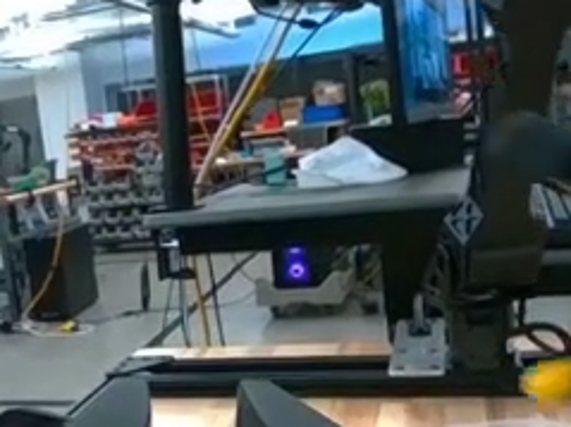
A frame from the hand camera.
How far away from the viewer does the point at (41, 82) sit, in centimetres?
approximately 507.2 centimetres
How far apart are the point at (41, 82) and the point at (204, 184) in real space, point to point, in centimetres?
approximately 413.1 centimetres
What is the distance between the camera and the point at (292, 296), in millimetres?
approximately 3958 millimetres
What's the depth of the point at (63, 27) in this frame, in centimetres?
approximately 511.6 centimetres
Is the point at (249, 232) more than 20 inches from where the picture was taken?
yes
